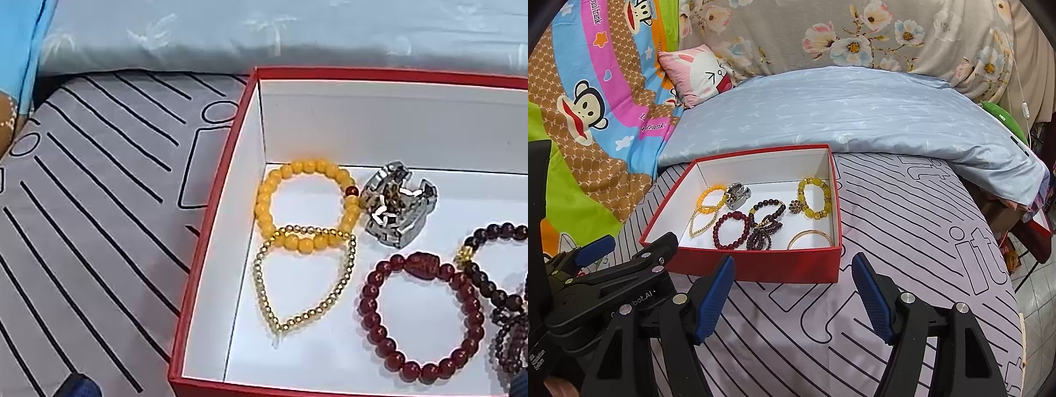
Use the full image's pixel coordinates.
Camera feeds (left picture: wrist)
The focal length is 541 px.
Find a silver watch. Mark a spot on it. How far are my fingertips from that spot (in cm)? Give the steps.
Where the fingertips would meet: pixel (300, 362), depth ~ 13.1 cm
Silver watch: pixel (396, 199), depth ~ 27.5 cm
Ahead = object depth - fingertip depth = 27.5 - 13.1 = 14.4 cm
Right of the fingertips ~ 4.9 cm
Down from the fingertips ~ -4.6 cm
Straight-line distance = sqrt(ahead**2 + right**2 + down**2) = sqrt(14.4**2 + 4.9**2 + (-4.6)**2) = 15.9 cm
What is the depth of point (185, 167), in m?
0.316
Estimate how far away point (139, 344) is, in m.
0.231
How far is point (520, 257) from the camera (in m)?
0.261
